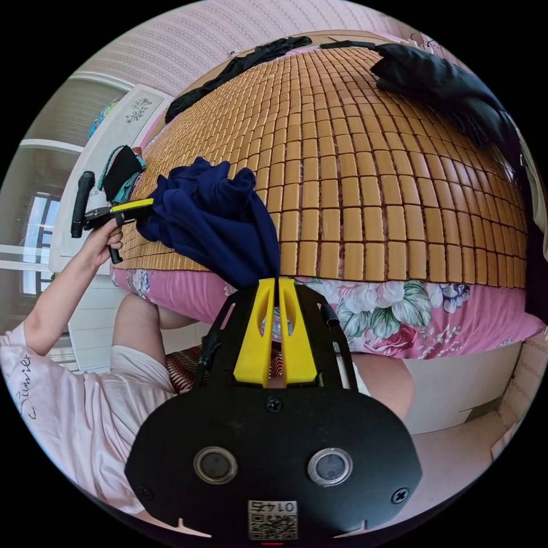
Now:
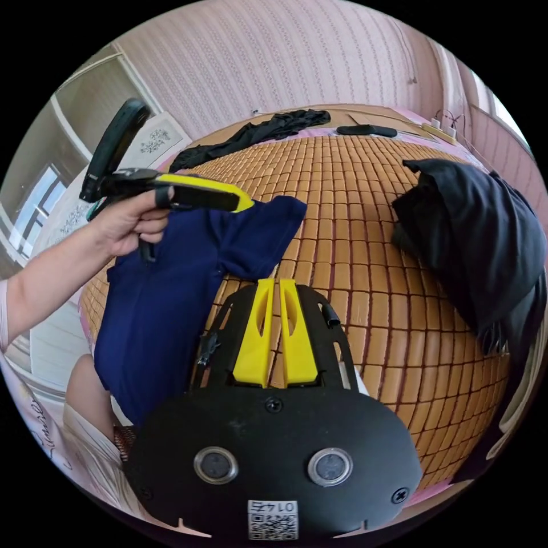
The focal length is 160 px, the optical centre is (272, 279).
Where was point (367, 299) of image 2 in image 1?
[371, 107]
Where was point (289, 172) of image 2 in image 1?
[288, 72]
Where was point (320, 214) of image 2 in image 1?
[322, 83]
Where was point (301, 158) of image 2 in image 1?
[295, 65]
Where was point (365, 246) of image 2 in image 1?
[359, 90]
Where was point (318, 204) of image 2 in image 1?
[319, 80]
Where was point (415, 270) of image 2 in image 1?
[399, 98]
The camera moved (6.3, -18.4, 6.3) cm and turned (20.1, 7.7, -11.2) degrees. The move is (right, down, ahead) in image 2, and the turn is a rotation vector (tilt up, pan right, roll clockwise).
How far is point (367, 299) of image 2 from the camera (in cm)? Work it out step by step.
Same point in image 1: (371, 107)
Lens distortion: too large to triangulate
Depth by eye ≈ 15.4 cm
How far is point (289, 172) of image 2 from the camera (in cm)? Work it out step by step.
Same point in image 1: (288, 72)
Lens distortion: too large to triangulate
Depth by eye ≈ 30.6 cm
